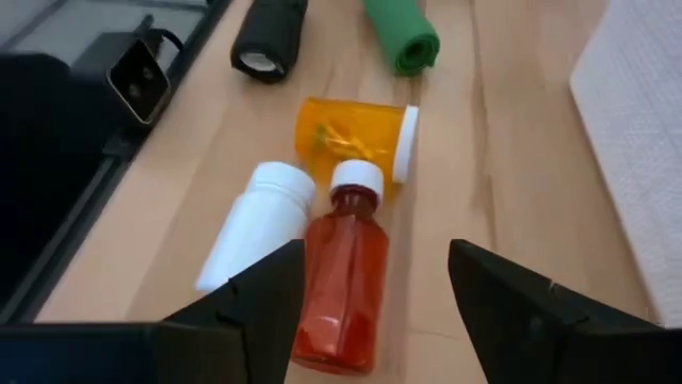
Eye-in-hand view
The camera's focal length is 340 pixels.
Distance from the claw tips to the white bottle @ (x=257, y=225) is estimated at 0.071 m.
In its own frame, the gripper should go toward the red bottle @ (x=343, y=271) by 0.010 m left and 0.031 m down.
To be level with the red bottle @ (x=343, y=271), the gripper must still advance 0.036 m.
